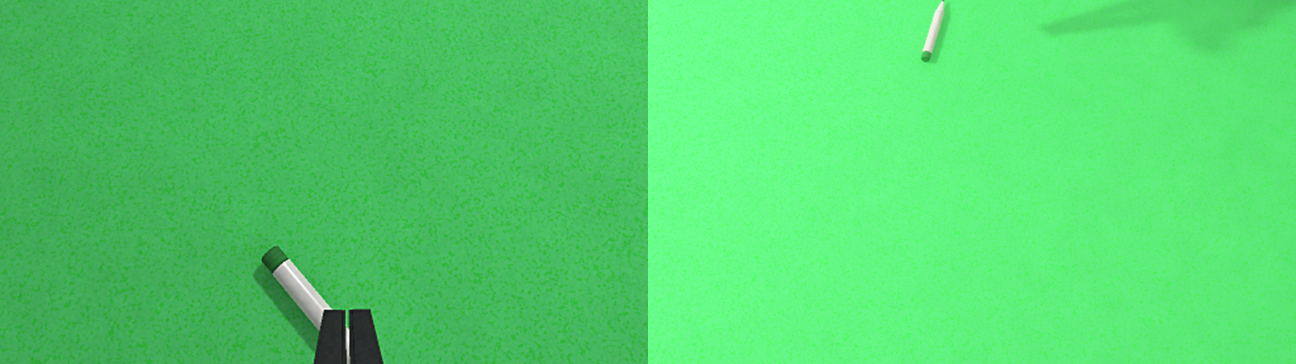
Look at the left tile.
**How far would my fingertips travel in a straight line to get to the marker?
A) 16.2 in
B) 4.9 in
C) 7.3 in
D) 10.9 in**
B) 4.9 in

